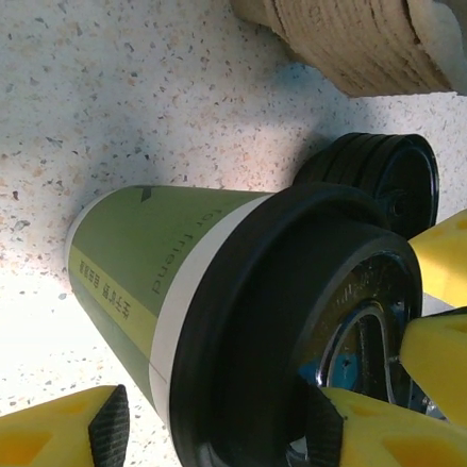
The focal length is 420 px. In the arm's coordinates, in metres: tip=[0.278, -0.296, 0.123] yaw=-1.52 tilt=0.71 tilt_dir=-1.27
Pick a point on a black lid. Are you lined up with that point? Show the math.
Black lid: at (296, 351)
Going straight down, the gripper lands at: (216, 406)
Gap right in the picture ≈ 0.008 m
Gap up in the picture ≈ 0.018 m
Picture right, in the arm's axes = (cos(yaw), sin(yaw)) = (cos(-1.52), sin(-1.52)) = (0.051, -0.999)
Picture up, in the arm's axes = (-sin(yaw), cos(yaw)) = (0.999, 0.051)
Move = gap right · picture right + gap up · picture up = 0.008 · (0.051, -0.999) + 0.018 · (0.999, 0.051) = (0.018, -0.007) m
Target = tip + move = (0.278, -0.296) + (0.018, -0.007) = (0.296, -0.303) m
Length of the move = √(0.018² + (-0.007)²) = 0.019 m
Lined up (within 0.02 m)? 0.019 < 0.02, so yes
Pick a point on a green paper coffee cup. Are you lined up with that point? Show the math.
Green paper coffee cup: at (131, 288)
Going straight down, the gripper lands at: (216, 406)
Gap right in the picture ≈ -0.001 m
Gap up in the picture ≈ 0.018 m
Picture right, in the arm's axes = (cos(yaw), sin(yaw)) = (cos(-1.52), sin(-1.52)) = (0.051, -0.999)
Picture up, in the arm's axes = (-sin(yaw), cos(yaw)) = (0.999, 0.051)
Move = gap right · picture right + gap up · picture up = -0.001 · (0.051, -0.999) + 0.018 · (0.999, 0.051) = (0.018, 0.002) m
Target = tip + move = (0.278, -0.296) + (0.018, 0.002) = (0.296, -0.294) m
Length of the move = √(0.018² + 0.002²) = 0.018 m
Lined up (within 0.02 m)? 0.018 < 0.02, so yes
